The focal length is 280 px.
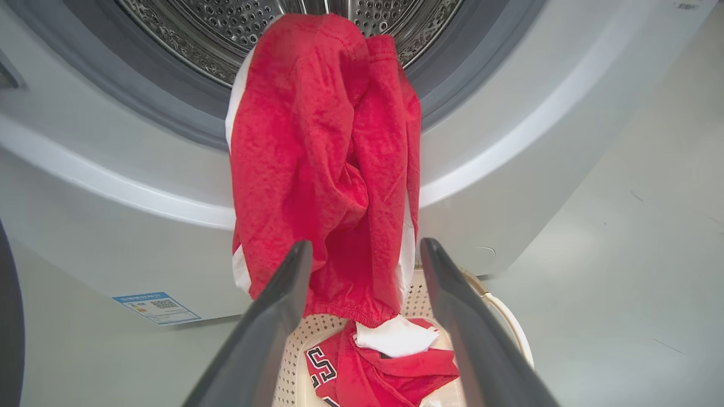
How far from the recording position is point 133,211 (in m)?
0.23

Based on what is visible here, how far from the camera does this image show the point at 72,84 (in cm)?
17.1

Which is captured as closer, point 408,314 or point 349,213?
point 349,213

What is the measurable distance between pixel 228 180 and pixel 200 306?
0.22 meters

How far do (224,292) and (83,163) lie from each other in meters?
0.20

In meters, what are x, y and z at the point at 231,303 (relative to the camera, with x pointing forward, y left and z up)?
(0.373, 0.182, -0.119)

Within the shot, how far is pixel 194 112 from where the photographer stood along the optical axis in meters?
0.20

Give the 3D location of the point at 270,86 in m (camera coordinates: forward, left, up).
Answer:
(0.184, 0.063, 0.088)

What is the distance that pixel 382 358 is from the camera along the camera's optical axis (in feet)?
1.08

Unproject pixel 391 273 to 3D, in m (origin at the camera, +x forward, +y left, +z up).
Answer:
(0.242, -0.025, -0.050)

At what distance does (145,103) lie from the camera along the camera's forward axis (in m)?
0.19

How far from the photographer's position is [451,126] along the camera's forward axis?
247 mm

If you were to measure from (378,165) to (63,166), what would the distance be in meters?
0.24

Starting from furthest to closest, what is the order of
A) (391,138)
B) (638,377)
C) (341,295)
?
(638,377) → (341,295) → (391,138)

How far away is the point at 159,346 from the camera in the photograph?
364 mm

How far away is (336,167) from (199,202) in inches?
6.27

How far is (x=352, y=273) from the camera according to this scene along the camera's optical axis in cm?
28.2

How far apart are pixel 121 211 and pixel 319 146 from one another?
0.19m

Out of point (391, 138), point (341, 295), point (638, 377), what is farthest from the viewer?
point (638, 377)

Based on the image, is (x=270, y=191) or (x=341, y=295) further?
(x=341, y=295)

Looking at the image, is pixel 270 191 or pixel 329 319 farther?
pixel 329 319

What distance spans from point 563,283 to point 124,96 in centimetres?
73.2

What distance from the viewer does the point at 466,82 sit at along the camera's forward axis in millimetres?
217
